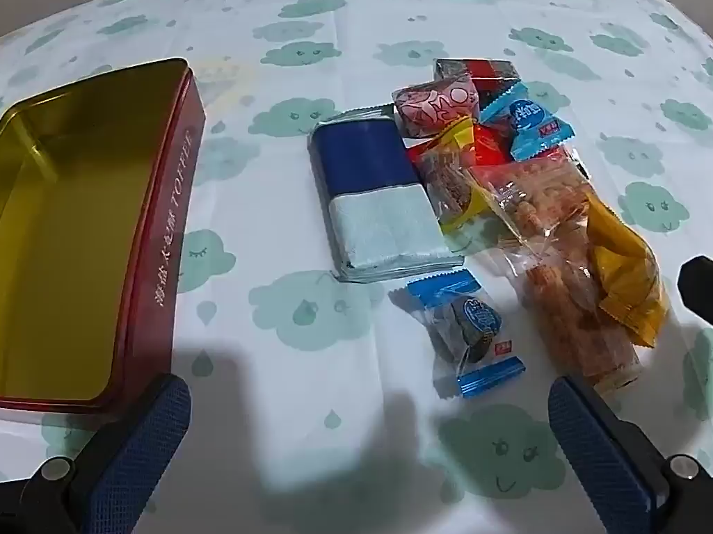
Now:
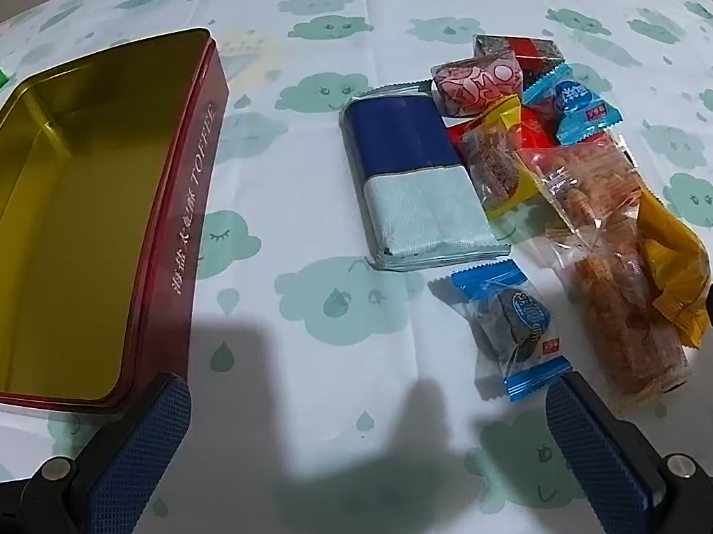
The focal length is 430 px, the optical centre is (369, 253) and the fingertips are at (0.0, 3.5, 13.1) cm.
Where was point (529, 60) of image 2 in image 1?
[486, 81]
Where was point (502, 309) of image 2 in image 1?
[455, 315]
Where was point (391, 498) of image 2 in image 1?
[360, 491]
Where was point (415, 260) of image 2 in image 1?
[376, 272]
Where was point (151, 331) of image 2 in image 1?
[138, 340]
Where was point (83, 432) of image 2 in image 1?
[77, 436]
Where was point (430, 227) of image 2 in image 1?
[389, 242]
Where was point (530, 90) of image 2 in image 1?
[487, 110]
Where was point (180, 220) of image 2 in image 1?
[161, 238]
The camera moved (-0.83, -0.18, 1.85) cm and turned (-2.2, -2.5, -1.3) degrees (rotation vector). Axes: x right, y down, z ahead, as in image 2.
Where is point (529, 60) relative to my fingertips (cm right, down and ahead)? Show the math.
Match in image 1: (486, 81)
Lens distortion: too large to triangulate
Estimated depth: about 24.3 cm
Right of the camera: about 10.2 cm
Down from the camera: about -12.4 cm
From the fingertips = (right, down, depth) - fingertips = (10.2, -12.4, 24.3) - (0.0, 3.5, 13.1) = (10.2, -15.9, 11.2) cm
Between the fingers? no
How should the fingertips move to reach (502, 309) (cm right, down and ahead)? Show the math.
Match in image 1: (455, 315)
Lens distortion: too large to triangulate
Estimated depth: about 17.1 cm
Right of the camera: about 5.5 cm
Down from the camera: about 2.3 cm
From the fingertips = (right, down, depth) - fingertips = (5.5, 2.3, 17.1) - (0.0, 3.5, 13.1) = (5.5, -1.2, 4.0) cm
Between the fingers? no
